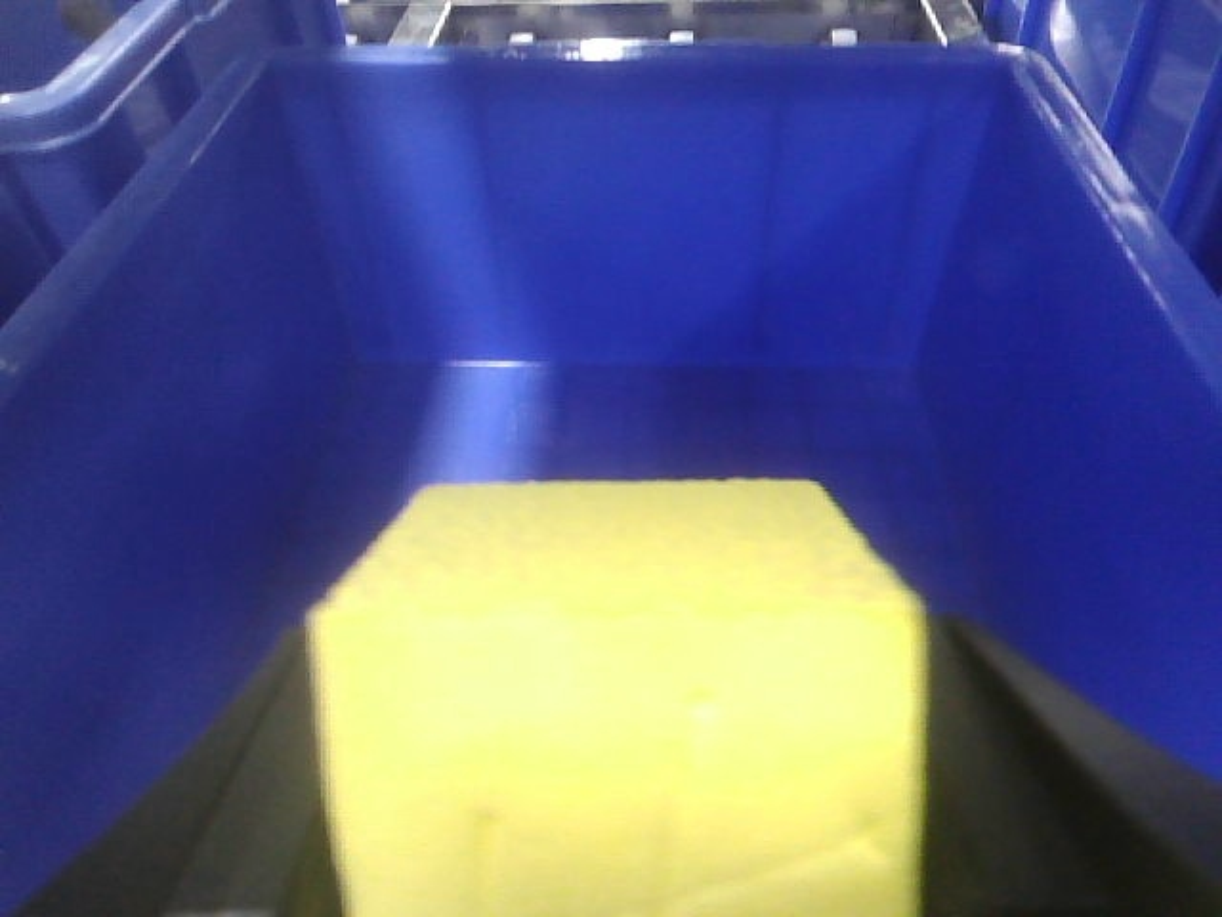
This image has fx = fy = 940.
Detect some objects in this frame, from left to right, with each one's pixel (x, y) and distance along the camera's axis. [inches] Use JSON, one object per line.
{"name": "blue plastic bin", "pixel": [79, 119], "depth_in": 13.5}
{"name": "blue plastic bin", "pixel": [917, 285], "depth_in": 19.5}
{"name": "blue plastic bin", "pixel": [1148, 75], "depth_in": 21.5}

